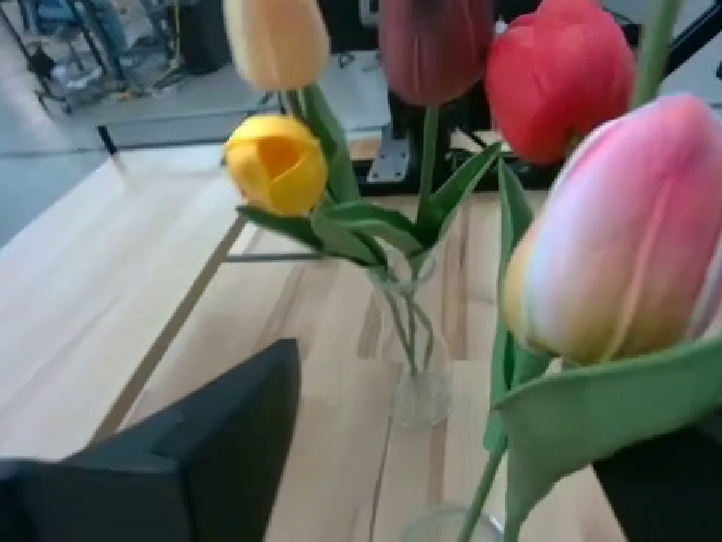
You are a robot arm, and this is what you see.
- If objects in the photo were listed from top to bottom, which of the pink tulip at column 634, row 226 or the red tulip at column 558, row 76 would come later?
Options: the red tulip | the pink tulip
- the pink tulip
- Sorting items by how far they are from the camera, closest first, does the red tulip at column 558, row 76 come after the pink tulip at column 634, row 226?
Options: no | yes
- yes
- If one sentence says the pink tulip at column 634, row 226 is not left of centre and another says the pink tulip at column 634, row 226 is not right of centre, which sentence is correct, the first or the second?
Options: the first | the second
- the first
- If rows were numbered upward starting from the bottom edge, which of the red tulip at column 558, row 76 or the pink tulip at column 634, row 226 would be in a higher-numbered row?
Options: the red tulip | the pink tulip
- the red tulip
